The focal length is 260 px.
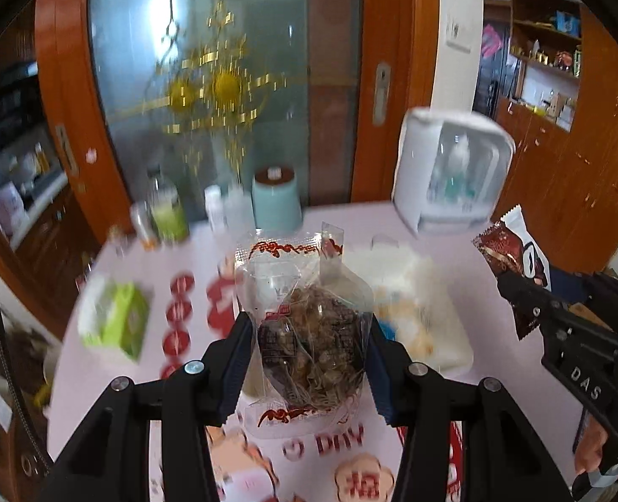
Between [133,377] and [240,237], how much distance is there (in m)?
0.377

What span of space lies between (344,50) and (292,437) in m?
0.727

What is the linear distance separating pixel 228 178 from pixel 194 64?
296mm

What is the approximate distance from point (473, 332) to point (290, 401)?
17.78 inches

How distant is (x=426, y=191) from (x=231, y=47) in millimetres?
511

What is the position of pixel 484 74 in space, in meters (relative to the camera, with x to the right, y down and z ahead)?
(1.891, -1.895, 1.821)

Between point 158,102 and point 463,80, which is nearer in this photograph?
point 158,102

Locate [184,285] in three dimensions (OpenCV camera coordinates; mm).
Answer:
(-255, 71, 487)

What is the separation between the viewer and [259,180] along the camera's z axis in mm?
527

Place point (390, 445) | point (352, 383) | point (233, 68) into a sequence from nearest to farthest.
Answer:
point (352, 383) < point (390, 445) < point (233, 68)

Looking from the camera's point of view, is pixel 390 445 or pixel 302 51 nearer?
pixel 390 445

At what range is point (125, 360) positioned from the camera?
0.344 meters

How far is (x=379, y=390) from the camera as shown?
80mm

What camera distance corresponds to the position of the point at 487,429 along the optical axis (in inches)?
1.83

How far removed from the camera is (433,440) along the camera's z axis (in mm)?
47

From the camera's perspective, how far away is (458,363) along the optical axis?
313mm

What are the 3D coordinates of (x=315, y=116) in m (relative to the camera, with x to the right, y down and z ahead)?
(0.018, -0.317, 0.554)

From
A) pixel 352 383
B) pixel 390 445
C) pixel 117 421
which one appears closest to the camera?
pixel 117 421

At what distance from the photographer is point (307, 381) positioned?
9.3 cm

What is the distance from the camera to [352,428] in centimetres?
30.2

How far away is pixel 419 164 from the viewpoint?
0.492 metres

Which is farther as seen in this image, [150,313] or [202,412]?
[150,313]

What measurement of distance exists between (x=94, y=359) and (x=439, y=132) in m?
0.797
